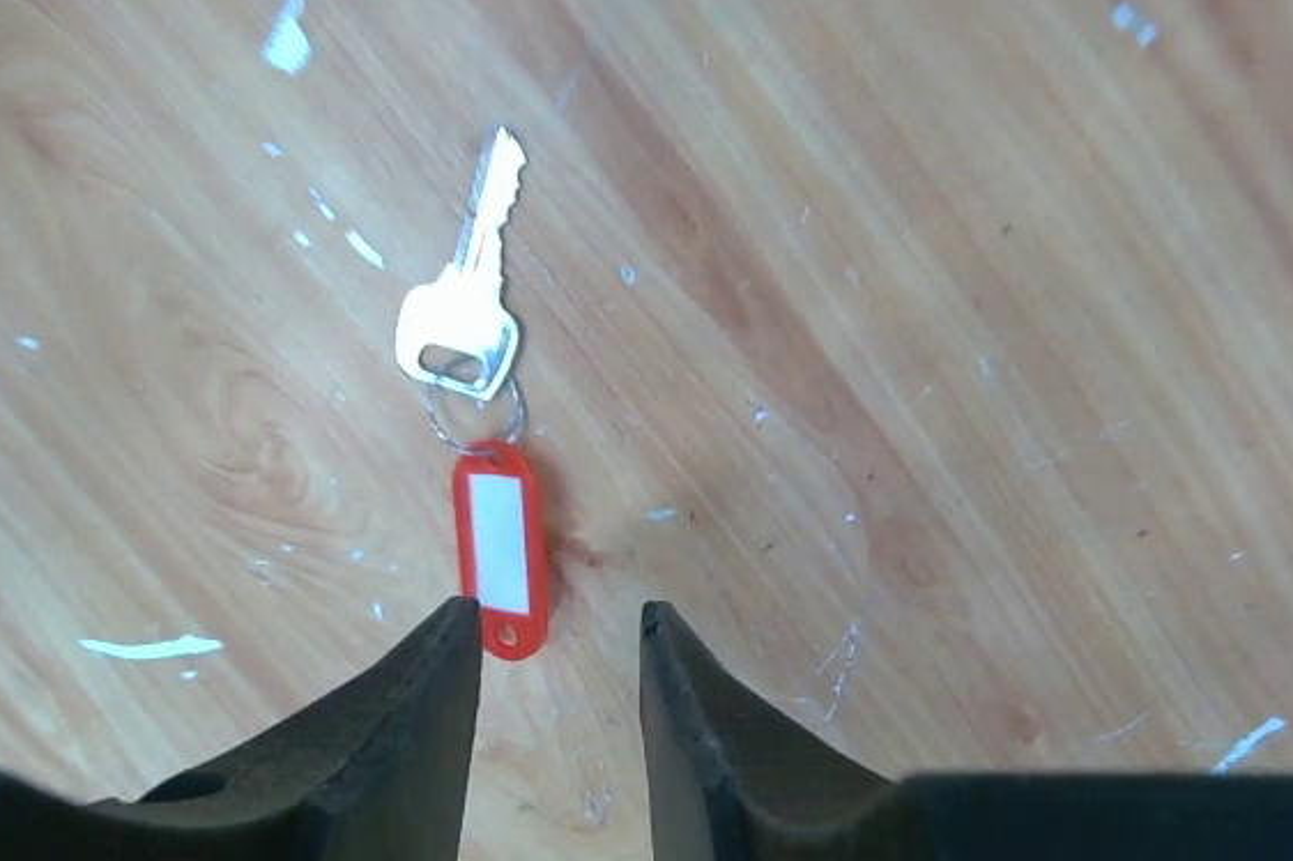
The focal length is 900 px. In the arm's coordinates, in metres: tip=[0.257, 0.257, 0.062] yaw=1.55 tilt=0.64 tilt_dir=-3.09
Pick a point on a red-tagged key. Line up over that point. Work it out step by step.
Red-tagged key: at (498, 493)
Where the gripper would land: (579, 543)
Offset right in the picture ≈ -0.016 m
Offset up in the picture ≈ 0.013 m
Picture right, in the arm's axes = (cos(yaw), sin(yaw)) = (cos(1.55), sin(1.55)) = (0.021, 1.000)
Picture up, in the arm's axes = (-sin(yaw), cos(yaw)) = (-1.000, 0.021)
Move = offset right * picture right + offset up * picture up = -0.016 * (0.021, 1.000) + 0.013 * (-1.000, 0.021) = (-0.013, -0.016) m
New position = tip + move = (0.257, 0.257) + (-0.013, -0.016) = (0.244, 0.241) m
Length of the move = sqrt((-0.013)^2 + (-0.016)^2) = 0.021 m
Lined up before moving (within 0.02 m)? 0.021 >= 0.02, so no
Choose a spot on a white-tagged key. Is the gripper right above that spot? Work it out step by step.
White-tagged key: at (452, 316)
Where the gripper would land: (579, 543)
Offset right in the picture ≈ -0.026 m
Offset up in the picture ≈ 0.048 m
Picture right, in the arm's axes = (cos(yaw), sin(yaw)) = (cos(1.55), sin(1.55)) = (0.021, 1.000)
Picture up, in the arm's axes = (-sin(yaw), cos(yaw)) = (-1.000, 0.021)
Move = offset right * picture right + offset up * picture up = -0.026 * (0.021, 1.000) + 0.048 * (-1.000, 0.021) = (-0.049, -0.025) m
New position = tip + move = (0.257, 0.257) + (-0.049, -0.025) = (0.208, 0.232) m
Length of the move = sqrt((-0.049)^2 + (-0.025)^2) = 0.055 m
Lined up (within 0.02 m)? 0.055 >= 0.02, so no
